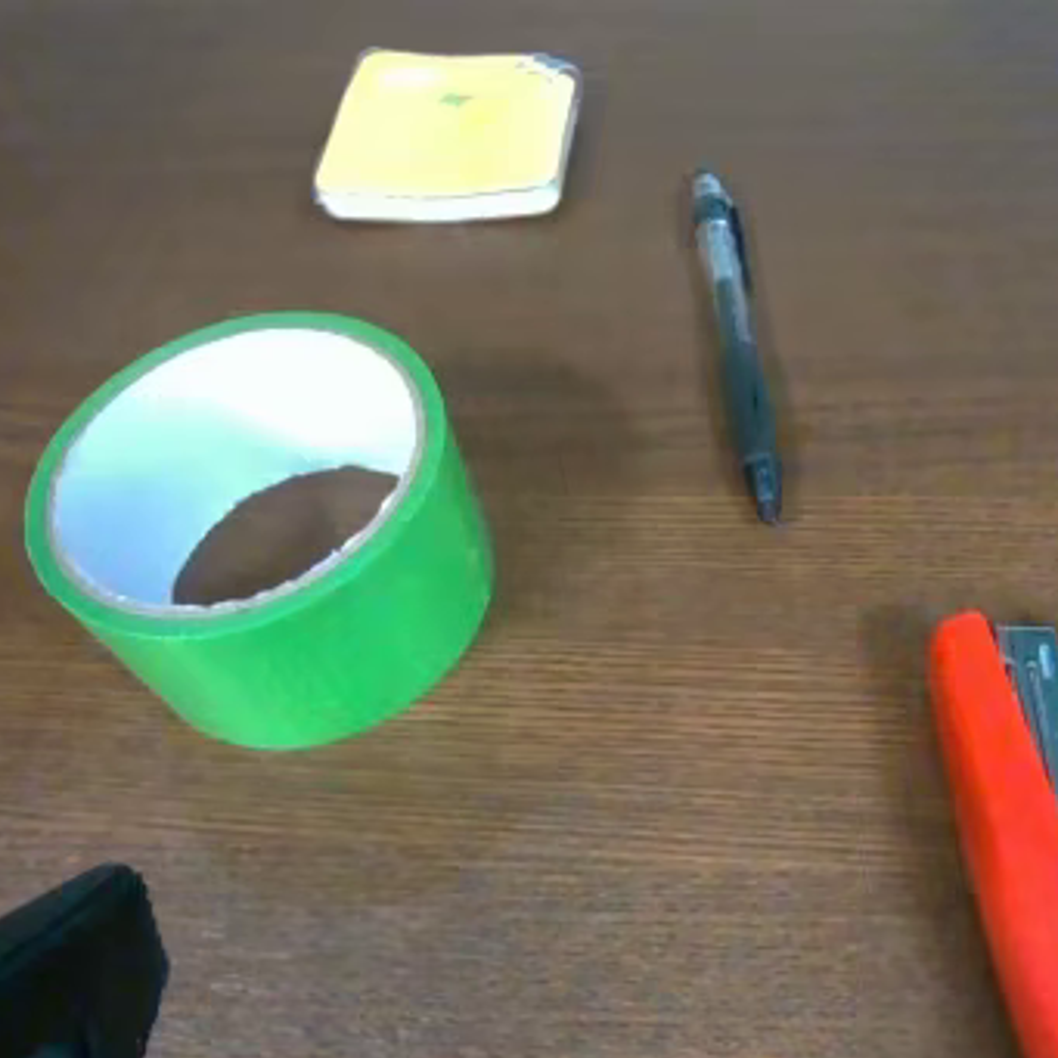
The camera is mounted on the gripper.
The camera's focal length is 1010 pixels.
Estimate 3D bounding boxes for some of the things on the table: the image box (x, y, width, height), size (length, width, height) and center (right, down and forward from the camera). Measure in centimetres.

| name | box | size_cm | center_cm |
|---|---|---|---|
| green tape roll | [25, 313, 468, 435] | [8.7, 8.5, 5.2] | [-5.6, 0.2, 23.8] |

